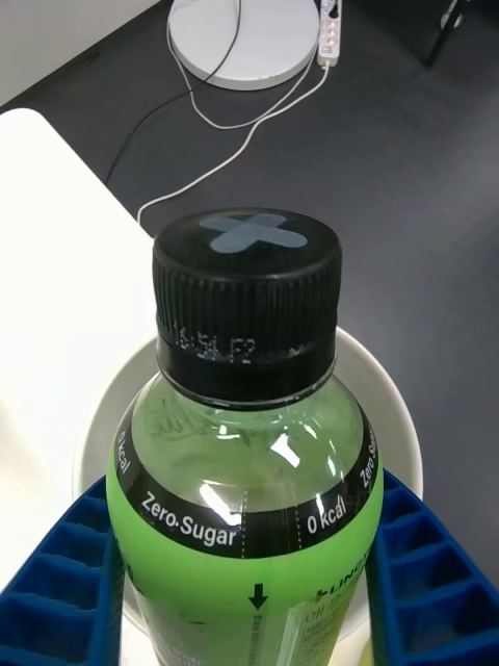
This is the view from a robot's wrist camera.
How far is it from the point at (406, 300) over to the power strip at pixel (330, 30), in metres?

1.1

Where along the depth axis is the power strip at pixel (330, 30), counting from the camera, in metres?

1.6

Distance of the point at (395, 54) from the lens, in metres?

1.6

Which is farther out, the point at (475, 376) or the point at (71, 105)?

point at (71, 105)

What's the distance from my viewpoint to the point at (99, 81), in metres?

1.5

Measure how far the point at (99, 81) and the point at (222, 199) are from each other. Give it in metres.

0.7

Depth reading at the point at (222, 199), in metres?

1.4

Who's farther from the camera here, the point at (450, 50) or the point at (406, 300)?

point at (450, 50)

